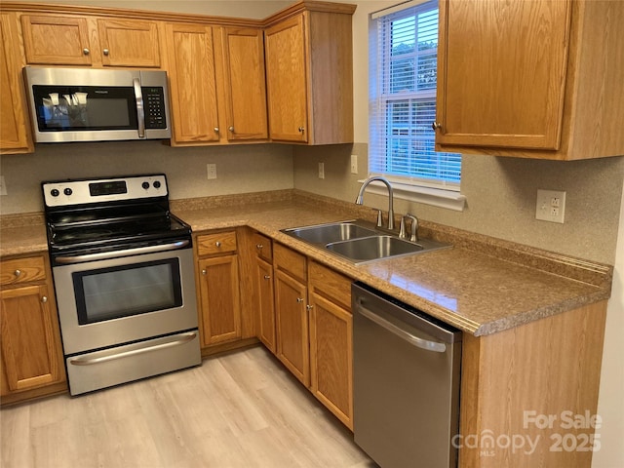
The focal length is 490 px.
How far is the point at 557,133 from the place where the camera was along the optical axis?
4.64 feet

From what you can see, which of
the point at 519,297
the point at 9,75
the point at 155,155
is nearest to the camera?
the point at 519,297

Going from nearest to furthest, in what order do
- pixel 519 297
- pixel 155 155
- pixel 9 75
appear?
1. pixel 519 297
2. pixel 9 75
3. pixel 155 155

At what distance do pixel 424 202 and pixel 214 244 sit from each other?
1290 millimetres

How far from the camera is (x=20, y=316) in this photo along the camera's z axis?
2535 mm

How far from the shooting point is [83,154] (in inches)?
121

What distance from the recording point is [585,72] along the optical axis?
1.36 metres

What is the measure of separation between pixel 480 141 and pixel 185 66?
1.99 m

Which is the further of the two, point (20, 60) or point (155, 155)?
point (155, 155)

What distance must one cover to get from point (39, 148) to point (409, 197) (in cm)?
223

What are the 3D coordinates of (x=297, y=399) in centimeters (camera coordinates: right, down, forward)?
(-8, 90, 264)

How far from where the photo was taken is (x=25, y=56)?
2.58 m

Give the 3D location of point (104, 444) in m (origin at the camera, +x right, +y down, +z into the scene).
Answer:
(-0.99, 1.00, 2.32)

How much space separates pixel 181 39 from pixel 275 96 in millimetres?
646

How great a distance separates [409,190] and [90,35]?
6.40 feet

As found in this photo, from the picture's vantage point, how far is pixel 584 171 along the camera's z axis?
5.49 feet

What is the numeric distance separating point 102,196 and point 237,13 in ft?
5.00

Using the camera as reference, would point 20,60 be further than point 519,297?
Yes

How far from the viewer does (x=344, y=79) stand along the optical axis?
9.39 feet

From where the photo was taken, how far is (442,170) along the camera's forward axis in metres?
2.41

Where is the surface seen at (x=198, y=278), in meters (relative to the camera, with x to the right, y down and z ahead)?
(-0.69, 0.27, 2.96)

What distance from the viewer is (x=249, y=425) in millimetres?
2434
